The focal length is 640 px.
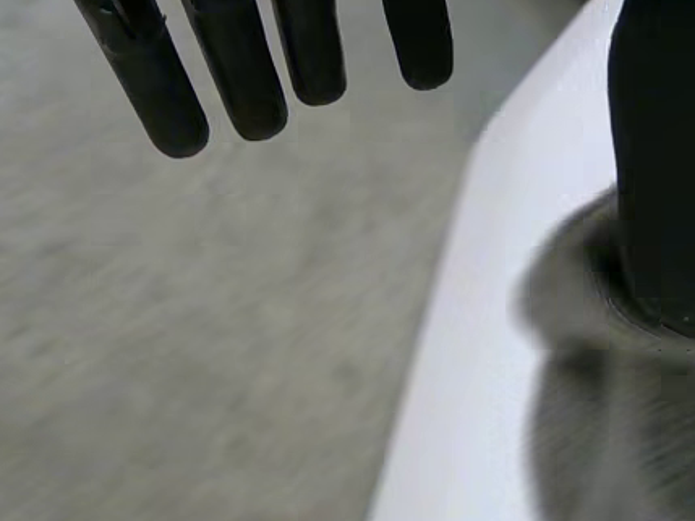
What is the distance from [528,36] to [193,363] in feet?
2.81

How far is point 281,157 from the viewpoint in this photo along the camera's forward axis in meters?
0.82

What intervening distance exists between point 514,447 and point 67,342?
431 millimetres

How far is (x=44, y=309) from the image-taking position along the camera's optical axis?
640 mm

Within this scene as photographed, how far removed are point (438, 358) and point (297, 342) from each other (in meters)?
0.16

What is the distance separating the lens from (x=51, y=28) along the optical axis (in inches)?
30.97

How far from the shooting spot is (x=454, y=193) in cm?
89.4

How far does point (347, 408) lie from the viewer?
2.285ft

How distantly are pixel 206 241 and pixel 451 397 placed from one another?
1.063 ft

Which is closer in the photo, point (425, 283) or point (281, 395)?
point (281, 395)

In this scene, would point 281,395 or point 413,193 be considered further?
point 413,193

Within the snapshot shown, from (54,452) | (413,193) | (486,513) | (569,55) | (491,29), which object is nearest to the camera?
(486,513)

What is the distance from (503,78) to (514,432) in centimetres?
75.5

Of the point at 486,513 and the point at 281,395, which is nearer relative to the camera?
the point at 486,513

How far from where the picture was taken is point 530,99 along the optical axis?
2.508 feet

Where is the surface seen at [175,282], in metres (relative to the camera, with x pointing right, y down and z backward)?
(-0.181, 0.022, -0.696)

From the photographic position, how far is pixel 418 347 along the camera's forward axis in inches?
29.61

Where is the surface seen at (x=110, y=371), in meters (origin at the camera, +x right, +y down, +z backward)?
(-0.224, 0.105, -0.634)

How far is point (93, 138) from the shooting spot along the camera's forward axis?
739 mm

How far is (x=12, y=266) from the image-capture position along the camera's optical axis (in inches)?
25.51

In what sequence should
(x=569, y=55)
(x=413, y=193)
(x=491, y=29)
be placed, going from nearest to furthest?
(x=569, y=55) < (x=413, y=193) < (x=491, y=29)

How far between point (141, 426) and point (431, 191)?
47.6 centimetres

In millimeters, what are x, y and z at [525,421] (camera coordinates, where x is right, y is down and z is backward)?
(125, 113, -442)
